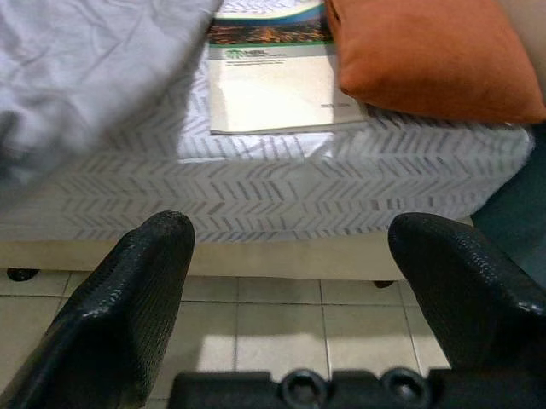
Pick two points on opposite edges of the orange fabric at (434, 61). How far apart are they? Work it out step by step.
Real size ≈ 21.2 cm
Edges: (338, 61), (529, 61)
Size in pixels = 529 - 338 = 191 px
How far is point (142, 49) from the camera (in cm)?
49.7
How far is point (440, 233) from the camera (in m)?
0.081
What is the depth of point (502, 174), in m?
0.461
